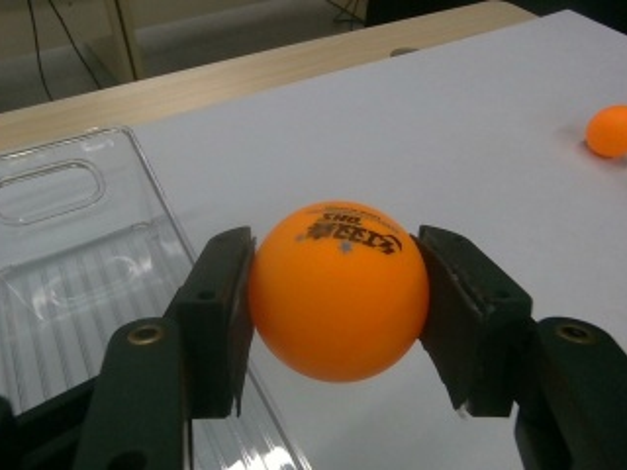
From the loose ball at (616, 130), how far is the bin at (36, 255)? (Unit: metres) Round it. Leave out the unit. 0.42
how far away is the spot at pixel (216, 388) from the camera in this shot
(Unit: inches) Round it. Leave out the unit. 3
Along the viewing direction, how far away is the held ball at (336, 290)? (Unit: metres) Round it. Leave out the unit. 0.07
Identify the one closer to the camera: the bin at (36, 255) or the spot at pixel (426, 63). bin at (36, 255)
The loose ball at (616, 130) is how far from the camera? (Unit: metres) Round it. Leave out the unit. 0.34
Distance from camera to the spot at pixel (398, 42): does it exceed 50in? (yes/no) No
